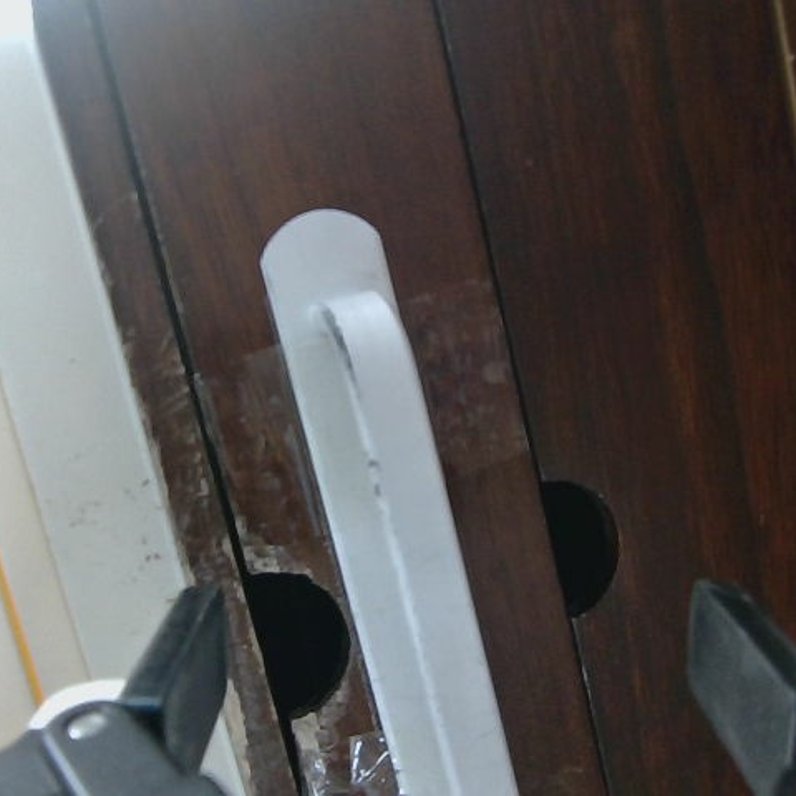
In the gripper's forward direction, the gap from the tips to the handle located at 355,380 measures 0.7 cm.
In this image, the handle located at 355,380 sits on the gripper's left.
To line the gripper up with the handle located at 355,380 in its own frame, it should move 2.1 cm to the left and 4.1 cm up.
